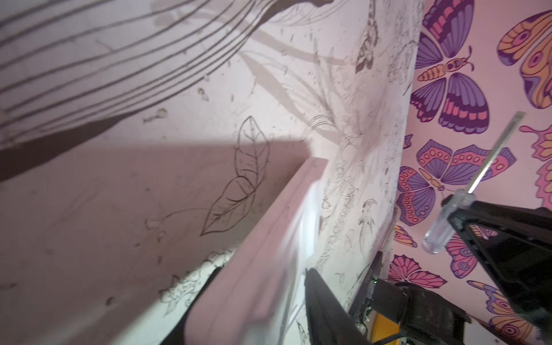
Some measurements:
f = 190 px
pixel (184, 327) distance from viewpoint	2.4 inches
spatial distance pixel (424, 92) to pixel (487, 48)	4.9 inches
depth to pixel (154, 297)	3.5 inches
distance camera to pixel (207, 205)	4.0 inches
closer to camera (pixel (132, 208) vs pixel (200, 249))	Pixel (132, 208)
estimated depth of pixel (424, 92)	20.4 inches
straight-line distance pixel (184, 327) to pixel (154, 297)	1.5 inches
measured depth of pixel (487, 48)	16.9 inches
